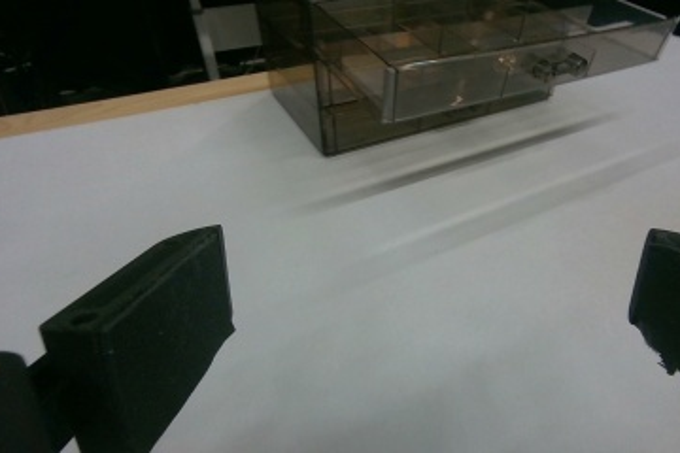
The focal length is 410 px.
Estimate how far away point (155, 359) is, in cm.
6.5
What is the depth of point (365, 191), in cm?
27.8
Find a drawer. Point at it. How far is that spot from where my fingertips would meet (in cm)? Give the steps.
Where the fingertips would meet: at (426, 254), depth ≈ 11.4 cm
Drawer: at (507, 51), depth ≈ 21.7 cm
Ahead = object depth - fingertip depth = 21.7 - 11.4 = 10.3 cm
Right of the fingertips ≈ 5.2 cm
Down from the fingertips ≈ -10.1 cm
Distance = √(ahead² + right² + down²) = √(10.3² + 5.2² + (-10.1)²) = 15.3 cm
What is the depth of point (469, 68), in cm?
21.3
